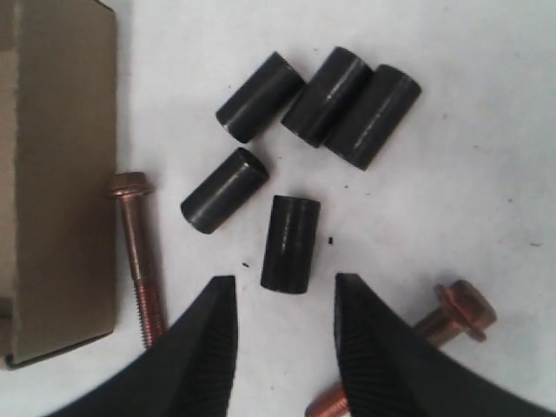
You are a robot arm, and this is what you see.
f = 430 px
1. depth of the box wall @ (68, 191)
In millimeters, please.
171 millimeters
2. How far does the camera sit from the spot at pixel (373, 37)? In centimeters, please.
16.0 centimeters
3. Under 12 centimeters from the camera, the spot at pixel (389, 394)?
Yes
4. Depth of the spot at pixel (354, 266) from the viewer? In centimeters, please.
15.7 centimeters
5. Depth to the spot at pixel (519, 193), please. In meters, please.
0.140 meters
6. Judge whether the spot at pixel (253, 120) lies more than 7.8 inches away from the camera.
No
